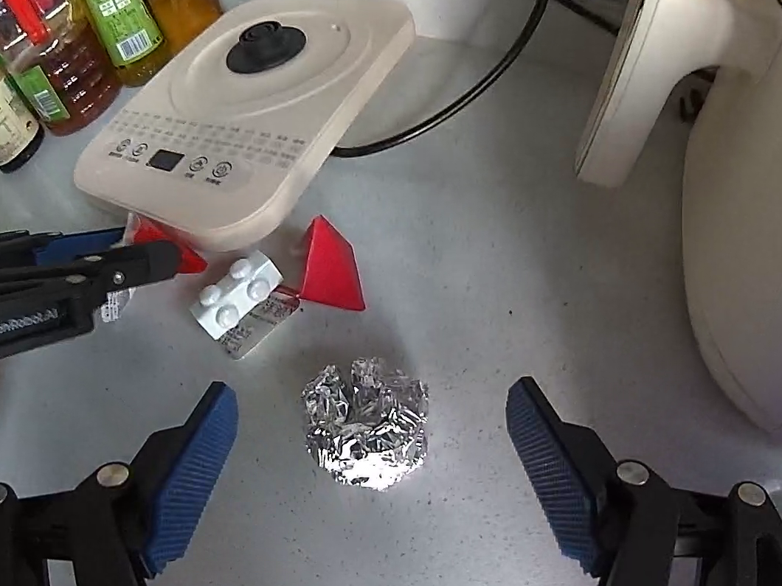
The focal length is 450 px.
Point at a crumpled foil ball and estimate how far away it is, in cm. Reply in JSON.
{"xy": [367, 434], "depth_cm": 13.6}
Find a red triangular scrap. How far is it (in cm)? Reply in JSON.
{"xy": [330, 268], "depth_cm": 18.9}
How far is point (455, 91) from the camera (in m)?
0.272
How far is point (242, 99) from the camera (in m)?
0.253
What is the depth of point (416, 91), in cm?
27.5
